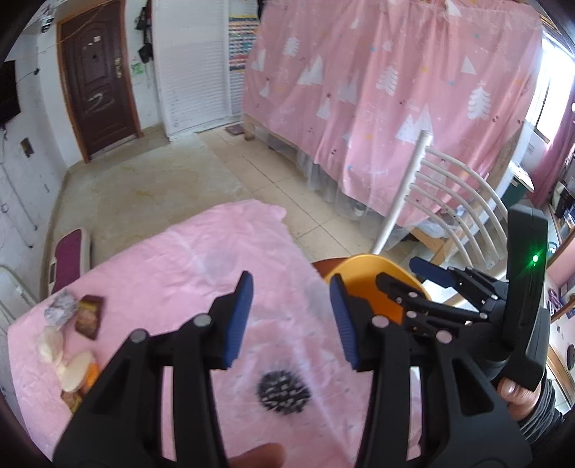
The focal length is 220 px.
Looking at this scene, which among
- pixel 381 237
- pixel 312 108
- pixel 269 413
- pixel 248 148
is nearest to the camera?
pixel 269 413

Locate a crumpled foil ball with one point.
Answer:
[61, 310]

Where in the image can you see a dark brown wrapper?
(90, 317)

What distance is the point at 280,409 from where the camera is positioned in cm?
14.8

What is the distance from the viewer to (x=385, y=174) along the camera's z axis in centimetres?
108.8

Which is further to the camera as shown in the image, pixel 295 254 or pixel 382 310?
pixel 382 310

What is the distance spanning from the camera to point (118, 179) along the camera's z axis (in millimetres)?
1585

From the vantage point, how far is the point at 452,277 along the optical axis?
0.171 m

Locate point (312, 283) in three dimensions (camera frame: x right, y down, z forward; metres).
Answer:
(0.025, 0.064, 0.249)

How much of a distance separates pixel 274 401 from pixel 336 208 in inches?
52.60

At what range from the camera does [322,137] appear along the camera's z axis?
128.2 cm

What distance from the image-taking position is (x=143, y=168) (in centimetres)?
170.0

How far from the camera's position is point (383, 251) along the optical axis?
123.4 centimetres

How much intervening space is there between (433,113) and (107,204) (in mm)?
2307

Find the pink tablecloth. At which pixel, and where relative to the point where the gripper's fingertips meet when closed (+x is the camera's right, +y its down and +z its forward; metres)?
(173,266), offset (-0.143, 0.013, 0.110)

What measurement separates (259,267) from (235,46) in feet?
8.430

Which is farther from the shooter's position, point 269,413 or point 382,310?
point 382,310

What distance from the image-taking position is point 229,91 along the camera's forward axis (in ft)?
6.885

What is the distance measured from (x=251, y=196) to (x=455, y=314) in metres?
1.466

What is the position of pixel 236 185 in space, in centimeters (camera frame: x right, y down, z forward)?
(-39.7, -31.0, 157.8)
